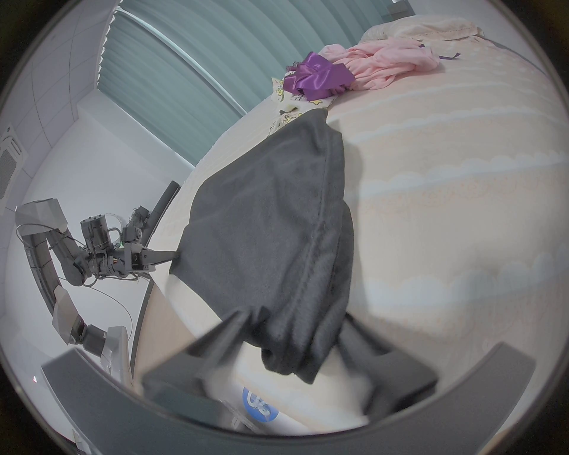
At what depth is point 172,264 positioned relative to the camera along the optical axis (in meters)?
0.30

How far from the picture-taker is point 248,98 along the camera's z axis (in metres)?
1.32

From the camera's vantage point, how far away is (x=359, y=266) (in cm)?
9.0

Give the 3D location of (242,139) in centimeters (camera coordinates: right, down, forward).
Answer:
(-15.0, -31.9, 50.4)

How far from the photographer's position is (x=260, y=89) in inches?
47.82

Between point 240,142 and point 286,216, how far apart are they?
0.49 metres

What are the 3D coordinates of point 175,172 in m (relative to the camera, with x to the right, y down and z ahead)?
(-1.842, -0.929, 2.186)

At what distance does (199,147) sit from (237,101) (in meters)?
1.06

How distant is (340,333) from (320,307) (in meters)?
0.02

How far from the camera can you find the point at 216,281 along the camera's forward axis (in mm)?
186

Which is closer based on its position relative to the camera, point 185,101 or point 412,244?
point 412,244

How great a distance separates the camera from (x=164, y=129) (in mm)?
1728

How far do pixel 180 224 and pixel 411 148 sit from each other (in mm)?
607

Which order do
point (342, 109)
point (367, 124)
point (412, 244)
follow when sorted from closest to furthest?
point (412, 244), point (367, 124), point (342, 109)

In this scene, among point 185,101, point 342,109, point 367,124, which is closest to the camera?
point 367,124

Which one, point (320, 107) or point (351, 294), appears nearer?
point (351, 294)

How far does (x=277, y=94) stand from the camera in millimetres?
280

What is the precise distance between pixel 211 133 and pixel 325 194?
7.619 feet

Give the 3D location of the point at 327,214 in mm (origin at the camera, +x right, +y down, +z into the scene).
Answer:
(33, -10, 117)

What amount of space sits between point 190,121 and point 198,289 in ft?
7.78

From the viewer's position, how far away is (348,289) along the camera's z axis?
0.09m

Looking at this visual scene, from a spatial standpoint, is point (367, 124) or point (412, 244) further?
point (367, 124)

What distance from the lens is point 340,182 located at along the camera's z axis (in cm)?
12.9
